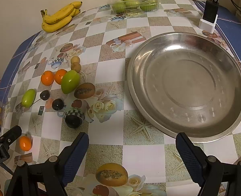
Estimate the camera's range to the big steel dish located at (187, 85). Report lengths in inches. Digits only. 8
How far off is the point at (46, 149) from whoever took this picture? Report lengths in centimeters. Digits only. 22
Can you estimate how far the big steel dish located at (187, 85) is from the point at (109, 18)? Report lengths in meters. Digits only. 0.36
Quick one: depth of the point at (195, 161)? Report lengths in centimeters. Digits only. 6
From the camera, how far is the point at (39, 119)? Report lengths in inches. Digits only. 10
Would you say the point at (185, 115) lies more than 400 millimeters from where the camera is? no
